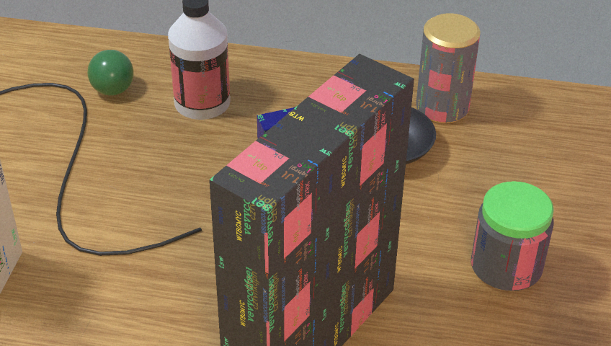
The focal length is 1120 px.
Where along the depth axis is the can at pixel 447,67, counting from the camera?

roughly 1.31m

Would you say the spot at pixel 444,99 or the spot at pixel 231,31 is farther from the camera?

the spot at pixel 231,31

How much is the distance from the spot at pixel 444,99 to the can at pixel 447,67?

roughly 0.05m

